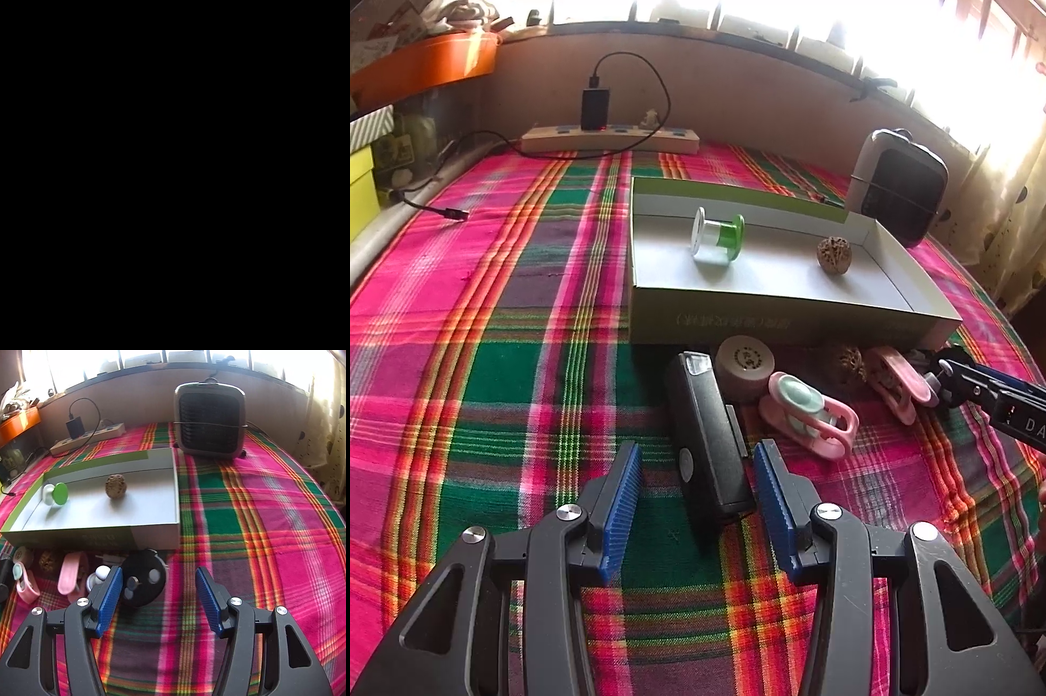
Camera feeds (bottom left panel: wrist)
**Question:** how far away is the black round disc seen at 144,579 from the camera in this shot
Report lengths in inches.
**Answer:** About 4.4 in.

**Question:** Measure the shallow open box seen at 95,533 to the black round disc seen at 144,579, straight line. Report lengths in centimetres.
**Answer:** It's about 5.8 cm.

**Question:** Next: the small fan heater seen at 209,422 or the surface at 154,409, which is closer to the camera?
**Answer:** The small fan heater seen at 209,422 is nearer.

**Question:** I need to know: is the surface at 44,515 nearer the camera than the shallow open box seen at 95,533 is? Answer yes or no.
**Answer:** no

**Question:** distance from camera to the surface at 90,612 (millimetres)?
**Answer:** The surface at 90,612 sits about 66 mm away.

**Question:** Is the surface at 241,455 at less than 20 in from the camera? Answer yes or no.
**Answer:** yes

